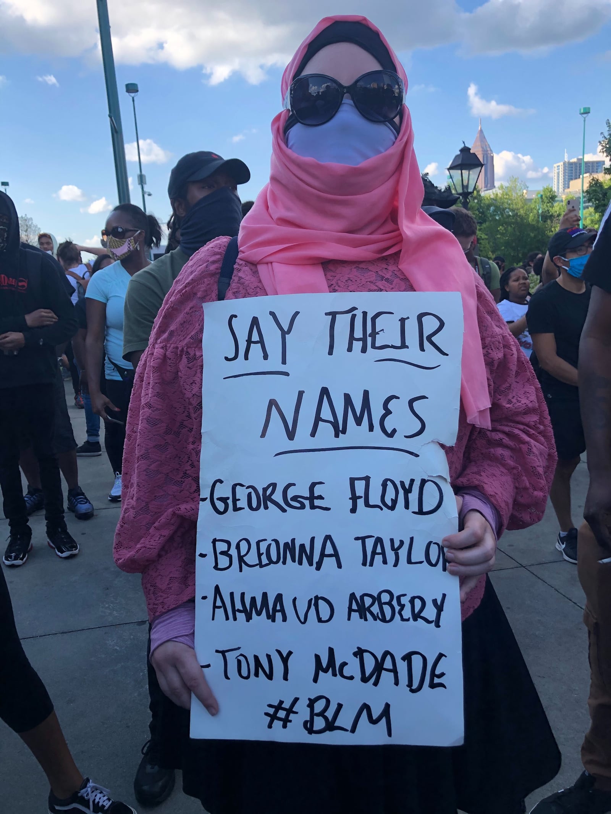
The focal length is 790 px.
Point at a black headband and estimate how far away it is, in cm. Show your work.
Position in the image: (349, 36)
Opposite edges: (309, 43), (385, 45)
Span in pixels = √((385 - 309)² + (45 - 43)²) = 76 px
Actual span ≈ 10.4 cm
Distance from the camera = focal length · actual span / span in pixels = 790 · 10.4 / 76 = 108.1 cm
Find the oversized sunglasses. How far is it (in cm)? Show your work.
Position in the image: (332, 94)
Opposite edges: (284, 100), (404, 94)
Span in pixels = √((404 - 284)² + (100 - 94)²) = 120 px
Actual span ≈ 16.2 cm
Distance from the camera = focal length · actual span / span in pixels = 790 · 16.2 / 120 = 106.7 cm
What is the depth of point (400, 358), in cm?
93.8
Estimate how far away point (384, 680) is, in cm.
92.7
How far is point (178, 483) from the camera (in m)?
1.002
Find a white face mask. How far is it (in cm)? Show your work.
Position in the image: (342, 138)
Opposite edges: (287, 142), (396, 134)
Span in pixels = √((396 - 287)² + (142 - 134)²) = 109 px
Actual span ≈ 14.8 cm
Distance from the camera = focal length · actual span / span in pixels = 790 · 14.8 / 109 = 107.3 cm
